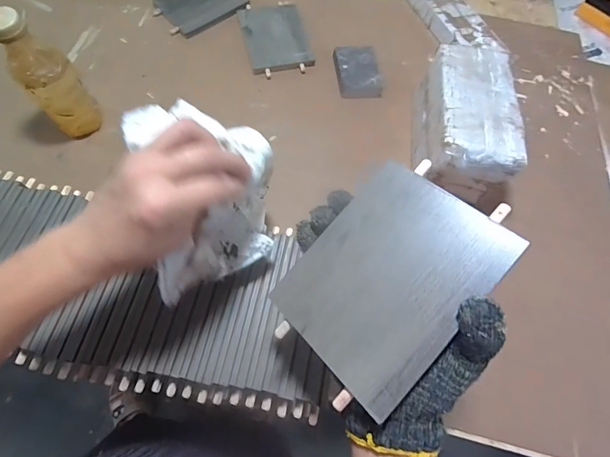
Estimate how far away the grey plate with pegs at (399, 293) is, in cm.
27.4
